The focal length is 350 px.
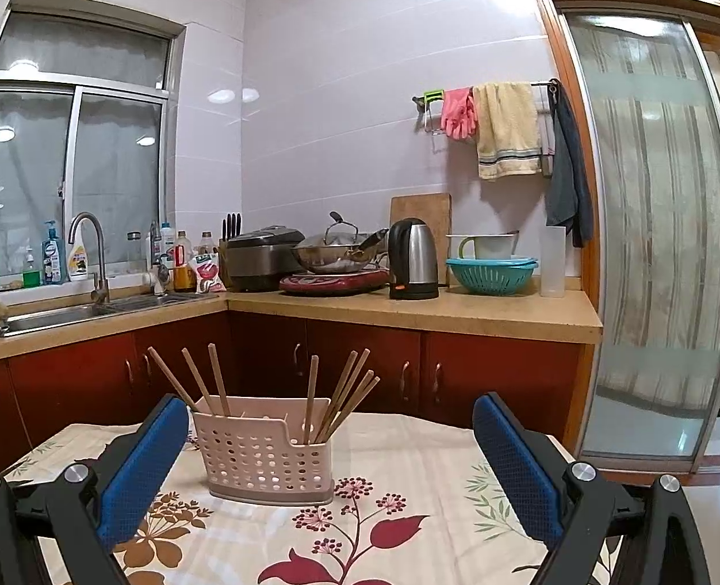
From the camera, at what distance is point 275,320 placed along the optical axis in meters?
1.079

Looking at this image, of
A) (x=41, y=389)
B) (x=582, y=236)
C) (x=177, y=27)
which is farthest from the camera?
(x=177, y=27)

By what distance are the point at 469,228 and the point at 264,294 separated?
796 millimetres

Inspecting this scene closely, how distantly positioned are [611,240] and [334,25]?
1.641 m

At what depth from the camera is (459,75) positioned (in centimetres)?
119.0

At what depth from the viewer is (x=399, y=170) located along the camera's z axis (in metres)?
1.397

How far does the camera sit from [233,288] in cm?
140.0

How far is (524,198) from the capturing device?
115.2 cm

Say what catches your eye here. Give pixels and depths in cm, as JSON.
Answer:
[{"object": "rack", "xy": [268, 461], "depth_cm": 41.5}, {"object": "table", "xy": [447, 509], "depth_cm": 40.7}]

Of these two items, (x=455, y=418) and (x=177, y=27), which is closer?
(x=455, y=418)

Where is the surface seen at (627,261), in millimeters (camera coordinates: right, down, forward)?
(1113, -132, 1160)

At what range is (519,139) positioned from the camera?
104.3 centimetres

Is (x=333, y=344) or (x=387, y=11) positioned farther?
(x=387, y=11)

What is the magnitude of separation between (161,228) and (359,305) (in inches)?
41.05

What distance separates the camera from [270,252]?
1.298 m

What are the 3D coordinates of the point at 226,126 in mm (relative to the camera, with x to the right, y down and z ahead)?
(-744, -958, 1768)

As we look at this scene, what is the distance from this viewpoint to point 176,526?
13.78 inches

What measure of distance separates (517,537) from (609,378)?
1.286 m
